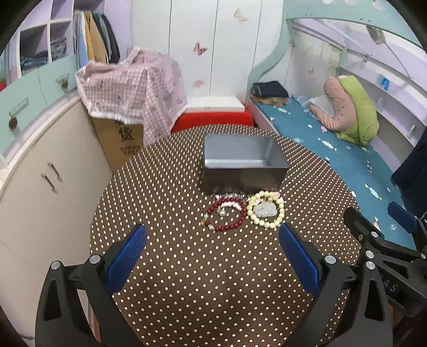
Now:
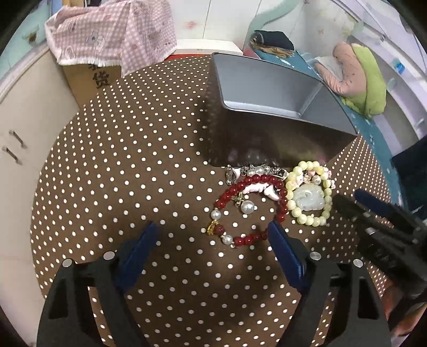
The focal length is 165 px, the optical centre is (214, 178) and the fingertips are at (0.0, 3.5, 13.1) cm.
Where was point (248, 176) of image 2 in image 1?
[223, 198]
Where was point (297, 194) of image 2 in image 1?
[256, 208]
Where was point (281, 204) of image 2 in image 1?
[243, 212]
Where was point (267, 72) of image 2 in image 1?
[238, 140]
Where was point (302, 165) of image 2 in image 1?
[260, 192]
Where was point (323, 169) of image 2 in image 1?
[274, 193]
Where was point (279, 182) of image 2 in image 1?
[241, 202]
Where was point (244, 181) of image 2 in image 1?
[220, 201]
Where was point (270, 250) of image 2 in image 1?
[235, 236]
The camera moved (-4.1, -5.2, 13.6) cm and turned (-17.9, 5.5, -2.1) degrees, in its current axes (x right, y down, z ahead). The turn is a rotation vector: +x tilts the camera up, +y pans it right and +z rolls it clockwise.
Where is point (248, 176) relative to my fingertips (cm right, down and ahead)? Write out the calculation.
Same point in image 1: (223, 198)
Lens distortion: small
Without the rotation = (223, 198) rotated by (17.9, -5.5, 2.1) degrees = (207, 146)
Parallax in x = 207 - 248 = -41 px
Pixels from centre = 207 - 214 = -7 px
Depth = (focal length * move right - pixels from centre * move ahead) / parallax = (165 * (-4.1) - (-7) * 13.6) / (-41) = (-676.5 - (-95.2)) / (-41) = -581.3 / (-41) = 14.2 cm
Right of the camera = (x - centre x) * depth / focal length = (248 - 214) * 14.2 / 165 = 2.9 cm
Down from the camera = (y - centre y) * depth / focal length = (176 - 178) * 14.2 / 165 = -0.2 cm
From the fingertips = (right, down, depth) - fingertips = (2.9, -0.2, 14.2) - (0.0, 3.5, 13.1) = (2.9, -3.7, 1.1) cm
Is that point where the fingertips would close? no
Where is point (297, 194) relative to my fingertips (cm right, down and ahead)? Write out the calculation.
Same point in image 1: (256, 208)
Lens distortion: too large to triangulate
Estimated depth ≈ 14.5 cm
Right of the camera ≈ 8.1 cm
Down from the camera ≈ 1.6 cm
From the fingertips = (right, down, depth) - fingertips = (8.1, 1.6, 14.5) - (0.0, 3.5, 13.1) = (8.1, -1.9, 1.4) cm
Is that point where the fingertips would close? no
